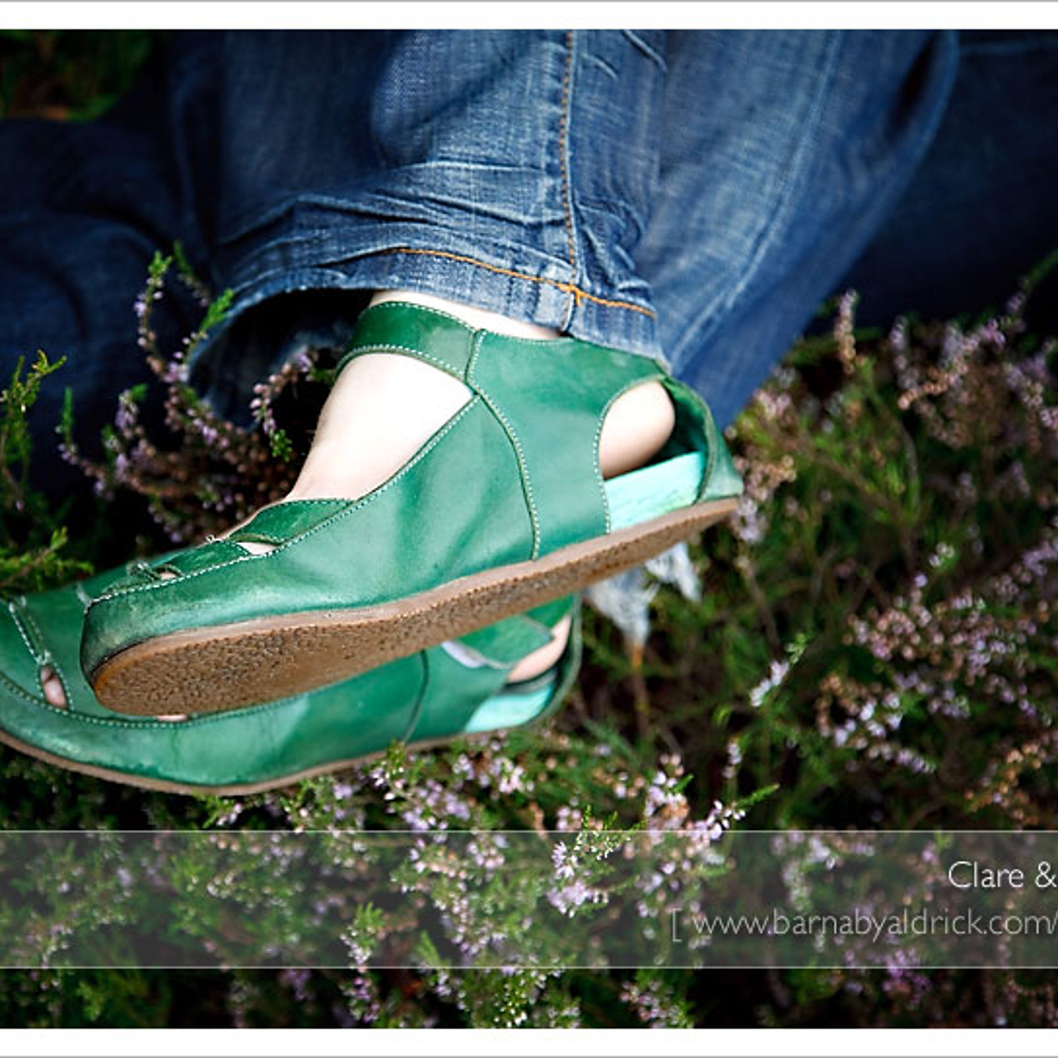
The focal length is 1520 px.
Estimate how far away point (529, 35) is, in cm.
58.8
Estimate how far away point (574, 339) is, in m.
0.575
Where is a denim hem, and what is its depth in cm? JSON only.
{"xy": [442, 284], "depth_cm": 56.2}
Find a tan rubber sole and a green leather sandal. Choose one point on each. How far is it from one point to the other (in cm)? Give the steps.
Tan rubber sole: pixel (366, 629), depth: about 53.3 cm
Green leather sandal: pixel (419, 529), depth: about 54.3 cm
Offset in the image plane: about 3.9 cm
Depth offset = 54.3 - 53.3 = 1.0 cm
Straight-line distance = sqrt(offset in the image plane^2 + depth offset^2) = sqrt(3.9^2 + 1.0^2) = 4.0 cm
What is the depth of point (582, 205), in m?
0.578
